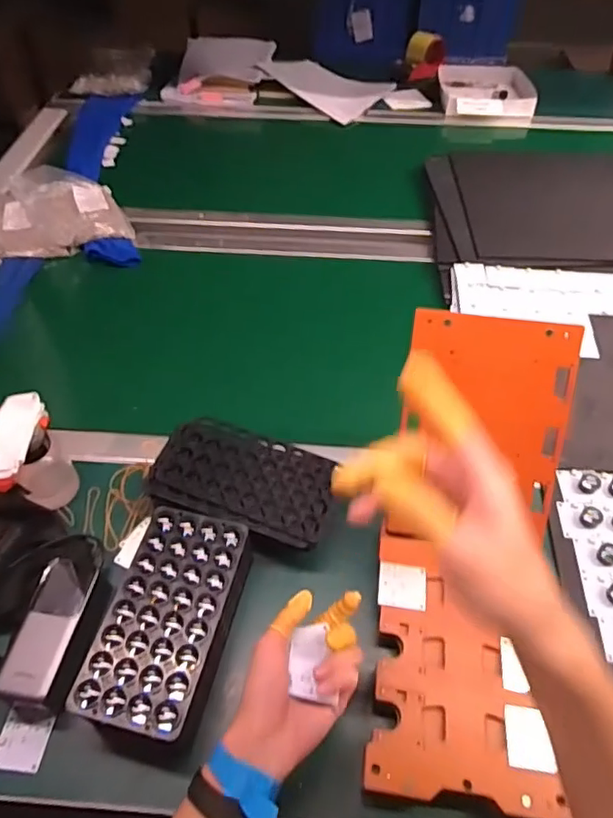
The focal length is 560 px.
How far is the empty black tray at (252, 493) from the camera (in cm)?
62.7
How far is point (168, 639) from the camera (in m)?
0.505
